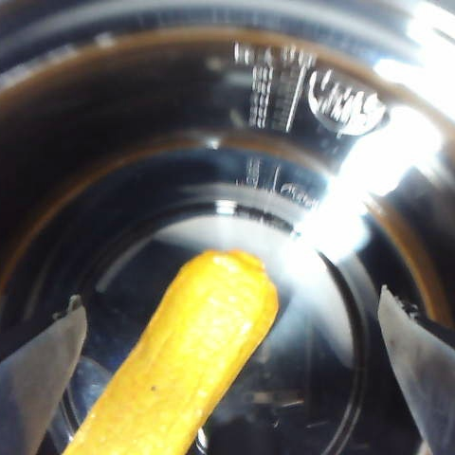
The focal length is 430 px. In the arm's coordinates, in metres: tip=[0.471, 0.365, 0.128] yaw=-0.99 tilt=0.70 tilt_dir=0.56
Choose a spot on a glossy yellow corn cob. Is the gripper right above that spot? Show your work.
Glossy yellow corn cob: at (186, 364)
Where the gripper would land: (234, 314)
Error right in the picture: about -0.015 m
Error up in the picture: about -0.016 m
Picture right, in the arm's axes = (cos(yaw), sin(yaw)) = (cos(-0.99), sin(-0.99)) = (0.549, -0.836)
Picture up, in the arm's axes = (-sin(yaw), cos(yaw)) = (0.836, 0.549)
Move = error right * picture right + error up * picture up = -0.015 * (0.549, -0.836) + (-0.016) * (0.836, 0.549) = (-0.022, 0.004) m
New position = tip + move = (0.471, 0.365) + (-0.022, 0.004) = (0.449, 0.369) m
Length of the move = sqrt((-0.022)^2 + 0.004^2) = 0.022 m
Lined up (within 0.02 m)? 0.022 >= 0.02, so no
